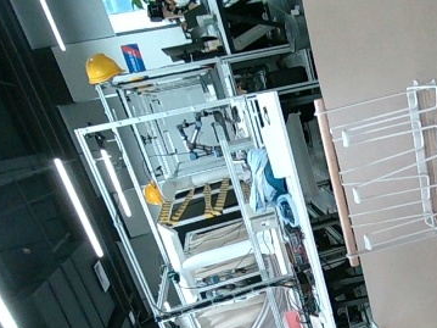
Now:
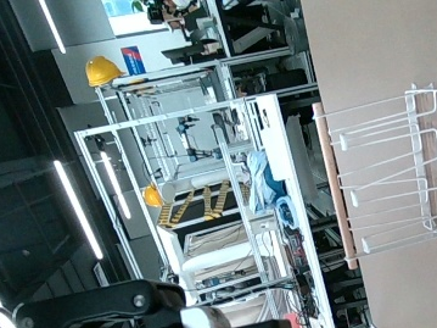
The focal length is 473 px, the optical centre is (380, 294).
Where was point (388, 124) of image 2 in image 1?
[390, 121]
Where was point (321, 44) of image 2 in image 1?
[322, 41]
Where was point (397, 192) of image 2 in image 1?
[399, 189]
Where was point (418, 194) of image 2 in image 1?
[419, 191]
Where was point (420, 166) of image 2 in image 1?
[422, 163]
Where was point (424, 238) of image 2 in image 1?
[425, 235]
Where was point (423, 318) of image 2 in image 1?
[424, 316]
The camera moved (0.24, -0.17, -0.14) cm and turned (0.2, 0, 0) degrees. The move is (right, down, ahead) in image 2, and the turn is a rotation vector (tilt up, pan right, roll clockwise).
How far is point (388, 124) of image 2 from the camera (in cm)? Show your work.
Match in image 1: (390, 121)
Lens distortion: small
Without the rotation = (390, 121) rotated by (-0.2, 0, 0) degrees = (390, 123)
Parallax in x = 390 - 388 = 2 px, too small to triangulate
Estimated depth ≈ 86.1 cm
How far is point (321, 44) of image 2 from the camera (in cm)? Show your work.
Match in image 1: (322, 41)
Lens distortion: small
Without the rotation = (322, 41) rotated by (-0.2, 0, 0) degrees = (322, 43)
Parallax in x = 322 - 321 = 1 px, too small to triangulate
Estimated depth ≈ 121.6 cm
